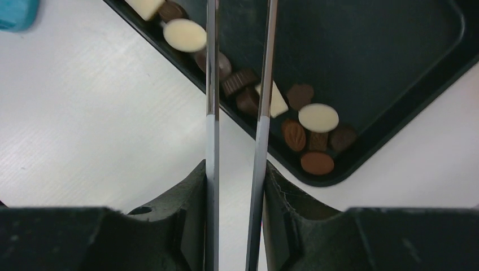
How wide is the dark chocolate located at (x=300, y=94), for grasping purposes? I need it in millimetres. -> 27 millimetres
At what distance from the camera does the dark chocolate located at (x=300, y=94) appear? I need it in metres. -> 0.241 metres
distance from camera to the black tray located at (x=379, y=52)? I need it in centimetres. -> 24.6 centimetres
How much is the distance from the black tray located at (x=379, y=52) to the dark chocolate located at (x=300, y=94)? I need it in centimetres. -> 9.4 centimetres
